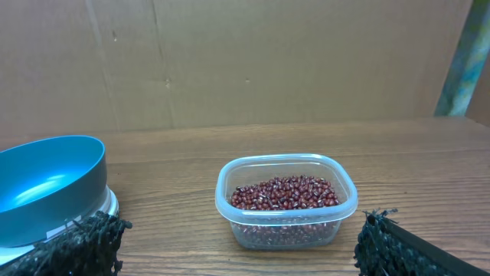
### How far ahead of your fingertips is the blue bowl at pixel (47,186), counting only the way the gripper faces, in centimeters?
22.1 cm

### What direction, left or right, puts the gripper in line with the blue bowl?
Left

